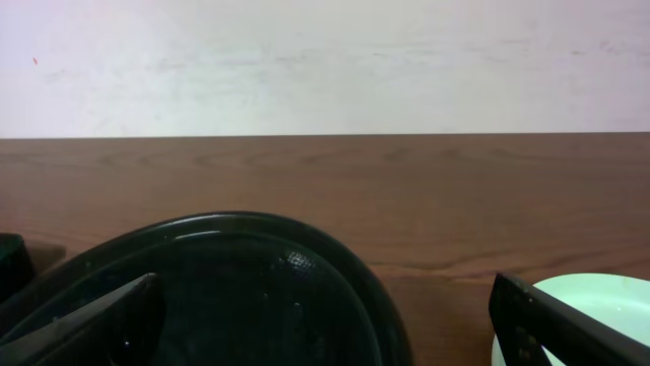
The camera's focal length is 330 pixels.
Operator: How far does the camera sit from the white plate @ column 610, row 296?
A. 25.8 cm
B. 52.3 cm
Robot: A. 25.8 cm
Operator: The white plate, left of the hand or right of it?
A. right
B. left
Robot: A. right
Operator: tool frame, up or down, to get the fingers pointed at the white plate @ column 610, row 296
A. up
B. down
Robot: B. down
